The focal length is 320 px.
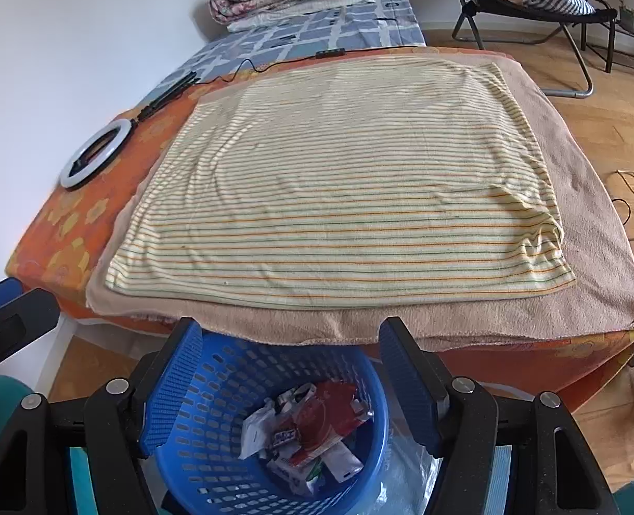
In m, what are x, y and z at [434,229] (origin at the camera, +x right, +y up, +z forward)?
(0.109, 0.025, 0.282)

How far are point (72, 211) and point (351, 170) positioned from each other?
590mm

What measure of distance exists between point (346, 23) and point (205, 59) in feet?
1.845

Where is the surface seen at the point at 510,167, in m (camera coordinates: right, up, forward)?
(0.218, 0.096, 0.300)

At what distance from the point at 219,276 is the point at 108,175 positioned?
47.2 centimetres

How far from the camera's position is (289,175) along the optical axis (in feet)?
1.217

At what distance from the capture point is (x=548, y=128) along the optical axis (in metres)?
0.328

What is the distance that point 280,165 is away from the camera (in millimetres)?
390

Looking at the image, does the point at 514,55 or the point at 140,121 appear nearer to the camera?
the point at 140,121

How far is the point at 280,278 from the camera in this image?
0.294 meters

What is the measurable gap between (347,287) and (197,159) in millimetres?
322

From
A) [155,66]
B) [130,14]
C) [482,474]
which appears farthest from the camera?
[155,66]

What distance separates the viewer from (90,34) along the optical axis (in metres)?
0.661

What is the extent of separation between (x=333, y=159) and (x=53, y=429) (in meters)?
0.368

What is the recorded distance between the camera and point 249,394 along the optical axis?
0.447m

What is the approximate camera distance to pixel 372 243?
0.291 meters

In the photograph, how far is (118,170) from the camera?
56.2 centimetres

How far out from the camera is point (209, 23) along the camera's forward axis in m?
1.240

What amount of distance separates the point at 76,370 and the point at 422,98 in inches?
39.87

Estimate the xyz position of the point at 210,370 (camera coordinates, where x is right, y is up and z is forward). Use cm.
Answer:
(-13.1, -14.4, 36.8)

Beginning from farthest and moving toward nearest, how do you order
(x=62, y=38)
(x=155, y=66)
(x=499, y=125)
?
(x=155, y=66)
(x=62, y=38)
(x=499, y=125)

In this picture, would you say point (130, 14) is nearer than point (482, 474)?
No

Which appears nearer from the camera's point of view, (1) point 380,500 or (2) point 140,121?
(1) point 380,500
